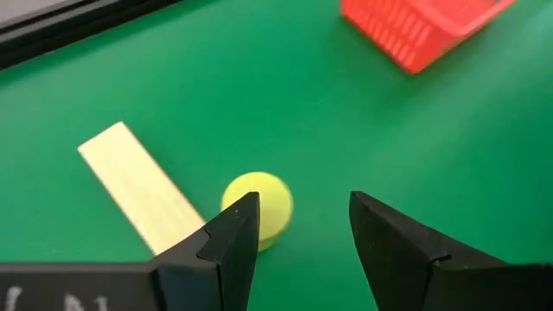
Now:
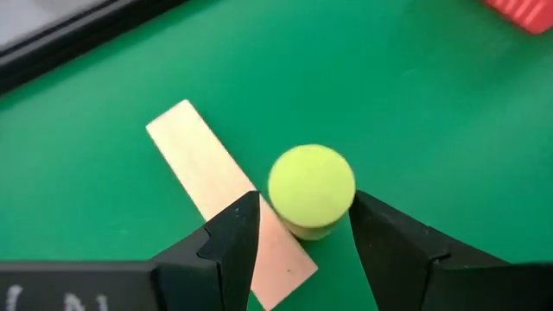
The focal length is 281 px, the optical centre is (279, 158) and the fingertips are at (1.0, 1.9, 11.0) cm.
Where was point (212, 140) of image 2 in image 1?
[146, 161]
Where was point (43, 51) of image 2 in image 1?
out of view
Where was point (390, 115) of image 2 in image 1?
[310, 137]
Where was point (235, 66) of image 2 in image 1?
[168, 90]
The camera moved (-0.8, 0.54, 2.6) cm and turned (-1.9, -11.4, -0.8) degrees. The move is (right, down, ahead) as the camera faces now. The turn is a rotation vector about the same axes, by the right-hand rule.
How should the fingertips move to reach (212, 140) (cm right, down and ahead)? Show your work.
Match in image 1: (146, 161)
Lens distortion: small
With the camera's turn undone = (146, 161) rotated by (1.9, 11.4, 0.8) degrees = (209, 150)
Disparity in y = 150 - 140 = 10 px
Pixels from centre = 150 - 158 = -8 px
Depth = (focal length * move down - pixels from centre * move ahead) / disparity = (281 * 0.54 - (-8) * 2.6) / 10 = (151.74 - (-20.8)) / 10 = 172.54 / 10 = 17.3 cm
Right of the camera = (x - centre x) * depth / focal length = (212 - 279) * 17.3 / 281 = -4.1 cm
Down from the camera = (y - centre y) * depth / focal length = (140 - 158) * 17.3 / 281 = -1.1 cm
Offset = (right, down, depth) - fingertips = (-4.1, -1.1, 17.3) - (1.0, 1.9, 11.0) = (-5.1, -3.0, 6.3) cm
Between the fingers? no
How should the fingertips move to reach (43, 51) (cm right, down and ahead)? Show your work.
Match in image 1: out of view, so can't triangulate
Depth by eye: about 20.5 cm
Right of the camera: about -17.4 cm
Down from the camera: about -7.9 cm
Offset = (right, down, depth) - fingertips = (-17.4, -7.9, 20.5) - (1.0, 1.9, 11.0) = (-18.4, -9.8, 9.5) cm
Between the fingers? no
